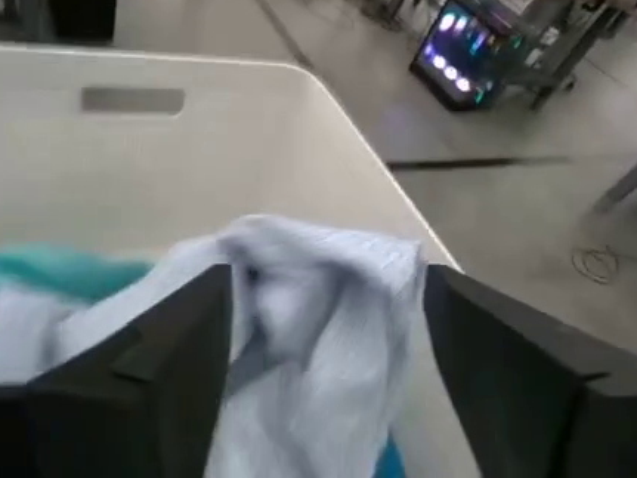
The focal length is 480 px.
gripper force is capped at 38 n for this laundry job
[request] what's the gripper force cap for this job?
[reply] 38 n
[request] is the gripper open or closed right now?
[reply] open, around some cloth
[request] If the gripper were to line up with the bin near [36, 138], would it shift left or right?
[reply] left
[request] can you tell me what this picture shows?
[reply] a blurry view of a dark two-fingered gripper over a white bin with pale and teal cloth in it, with a grey floor and some equipment behind.
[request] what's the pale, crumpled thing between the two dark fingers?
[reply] it's a piece of light-coloured cloth, maybe a garment.
